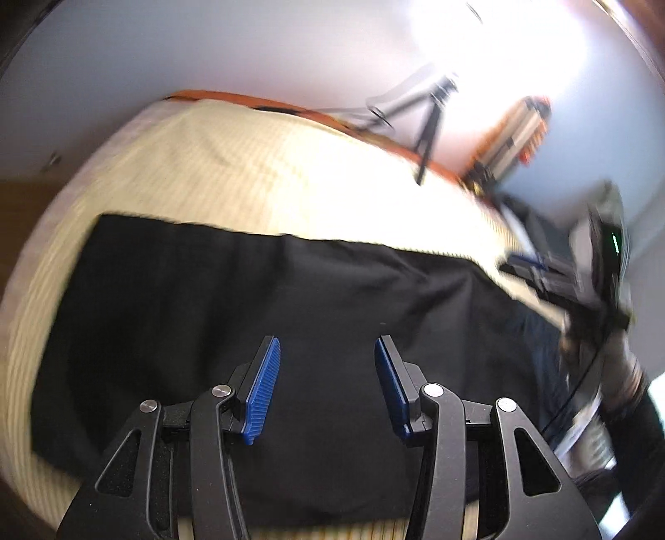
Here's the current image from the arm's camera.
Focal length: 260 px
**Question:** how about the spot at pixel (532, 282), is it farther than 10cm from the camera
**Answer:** Yes.

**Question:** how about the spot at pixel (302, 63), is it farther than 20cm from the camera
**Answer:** Yes.

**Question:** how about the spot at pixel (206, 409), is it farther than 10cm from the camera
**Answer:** No.

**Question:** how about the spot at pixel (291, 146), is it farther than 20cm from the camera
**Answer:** Yes.

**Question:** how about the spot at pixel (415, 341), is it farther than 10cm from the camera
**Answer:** Yes.

